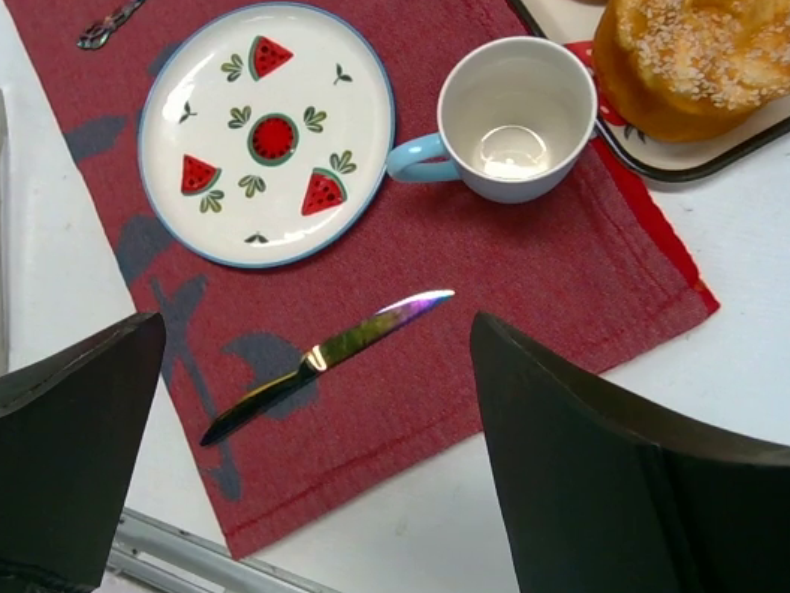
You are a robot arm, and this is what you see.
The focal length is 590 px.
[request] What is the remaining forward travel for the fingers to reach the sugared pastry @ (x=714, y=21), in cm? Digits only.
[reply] 23.2
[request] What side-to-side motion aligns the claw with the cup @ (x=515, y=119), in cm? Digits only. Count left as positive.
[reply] -12.0
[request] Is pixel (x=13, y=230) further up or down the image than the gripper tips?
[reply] up
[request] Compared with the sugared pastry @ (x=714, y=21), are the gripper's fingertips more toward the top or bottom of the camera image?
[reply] bottom
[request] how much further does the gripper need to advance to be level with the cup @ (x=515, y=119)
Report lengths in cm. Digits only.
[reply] 23.5
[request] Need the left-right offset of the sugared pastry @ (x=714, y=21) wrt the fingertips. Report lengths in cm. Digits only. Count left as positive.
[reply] -21.6
